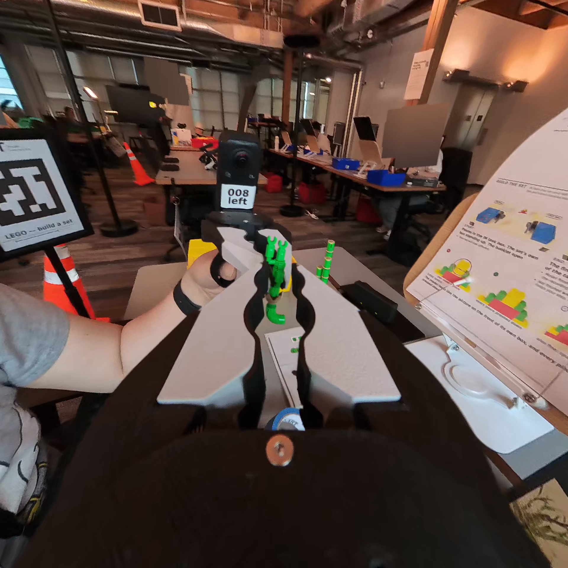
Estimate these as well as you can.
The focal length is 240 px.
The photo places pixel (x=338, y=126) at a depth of 3.8 meters.
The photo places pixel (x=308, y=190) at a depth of 3.9 meters.
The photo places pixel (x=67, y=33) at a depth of 4.8 meters.
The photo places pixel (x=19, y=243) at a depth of 0.7 meters.
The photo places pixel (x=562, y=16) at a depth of 4.6 meters.
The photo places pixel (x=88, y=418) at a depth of 0.4 meters.
